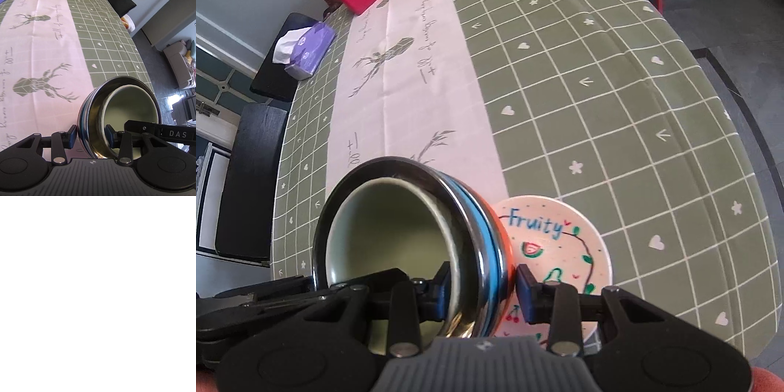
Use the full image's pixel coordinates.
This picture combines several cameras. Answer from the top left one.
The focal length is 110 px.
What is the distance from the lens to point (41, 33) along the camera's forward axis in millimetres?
290

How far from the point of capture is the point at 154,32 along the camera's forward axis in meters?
2.057

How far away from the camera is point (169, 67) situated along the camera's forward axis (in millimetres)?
2206

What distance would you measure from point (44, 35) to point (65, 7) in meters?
0.242

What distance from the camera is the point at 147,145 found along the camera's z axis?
0.236 feet

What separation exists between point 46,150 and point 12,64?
0.235 m

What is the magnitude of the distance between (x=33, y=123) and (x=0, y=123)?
0.084 meters

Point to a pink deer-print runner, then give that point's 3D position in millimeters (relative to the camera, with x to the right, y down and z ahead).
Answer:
(35, 72), at (-158, -66, 247)

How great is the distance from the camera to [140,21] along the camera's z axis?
47.78 inches

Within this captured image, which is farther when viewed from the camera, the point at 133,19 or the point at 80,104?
the point at 133,19

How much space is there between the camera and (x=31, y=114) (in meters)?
0.216

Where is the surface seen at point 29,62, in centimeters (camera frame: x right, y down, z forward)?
(-18.1, -9.7, 24.7)

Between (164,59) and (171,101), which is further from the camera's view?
(164,59)

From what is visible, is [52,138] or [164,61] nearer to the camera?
[52,138]

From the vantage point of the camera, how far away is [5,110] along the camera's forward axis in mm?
189

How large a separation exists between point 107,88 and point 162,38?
259.1cm

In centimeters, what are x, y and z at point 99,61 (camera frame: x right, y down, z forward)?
(0.6, -11.6, 34.7)

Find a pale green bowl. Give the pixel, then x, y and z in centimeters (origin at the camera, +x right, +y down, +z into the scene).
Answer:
(131, 105), at (5.1, 1.1, 16.8)

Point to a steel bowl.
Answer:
(92, 108)

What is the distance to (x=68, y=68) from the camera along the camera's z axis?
11.47 inches
